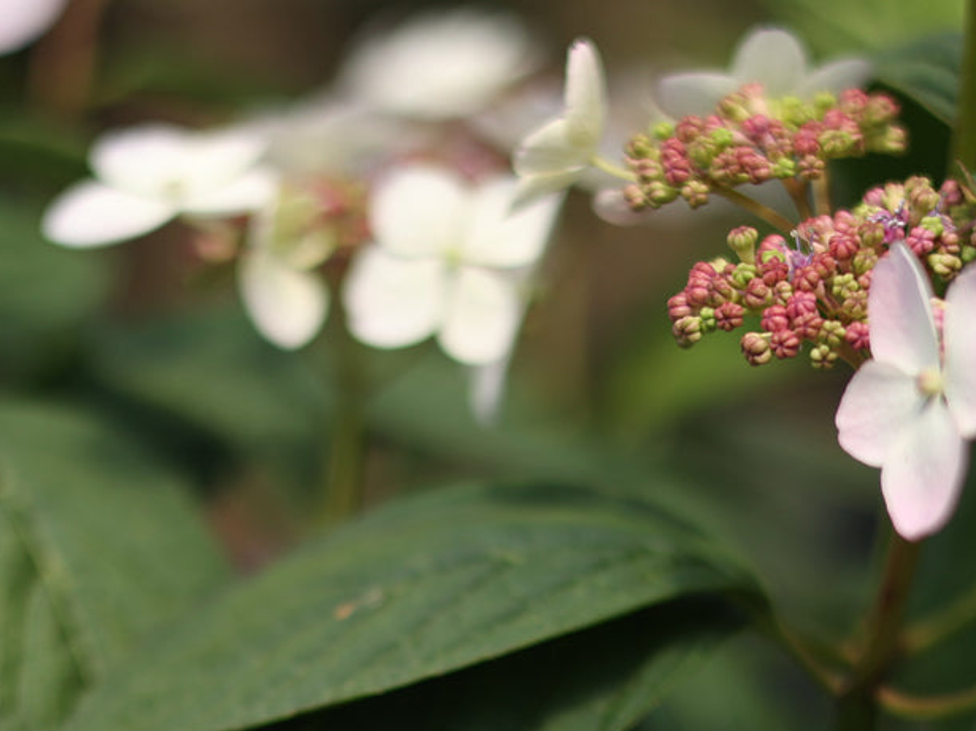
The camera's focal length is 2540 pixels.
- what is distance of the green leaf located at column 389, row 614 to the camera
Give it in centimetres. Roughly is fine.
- Roughly 33cm.
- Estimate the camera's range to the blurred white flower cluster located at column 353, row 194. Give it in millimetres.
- Roughly 416mm.
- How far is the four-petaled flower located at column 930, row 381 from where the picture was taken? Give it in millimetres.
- Roughly 274mm.
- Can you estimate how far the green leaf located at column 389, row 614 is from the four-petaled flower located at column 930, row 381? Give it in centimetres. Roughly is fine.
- Roughly 8cm.
